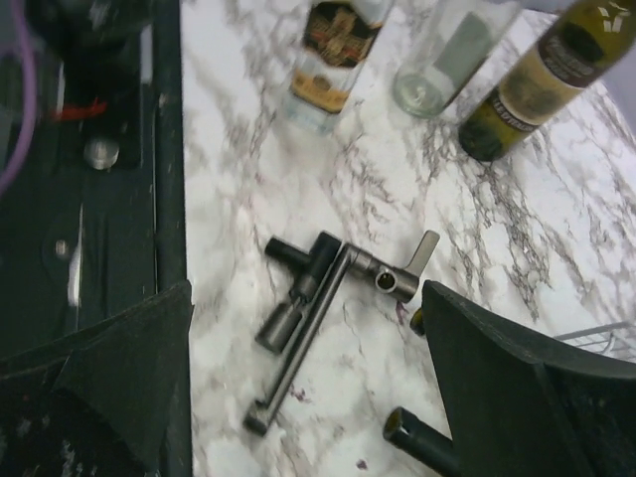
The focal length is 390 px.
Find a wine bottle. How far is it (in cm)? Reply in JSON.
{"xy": [592, 35], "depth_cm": 35.4}
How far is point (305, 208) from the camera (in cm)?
42.0
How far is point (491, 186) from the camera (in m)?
0.507
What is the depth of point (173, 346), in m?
0.130
